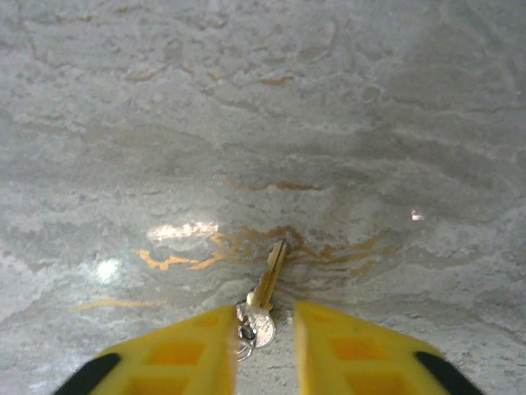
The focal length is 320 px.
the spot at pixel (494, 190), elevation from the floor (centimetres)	0.0
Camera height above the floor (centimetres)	8.5
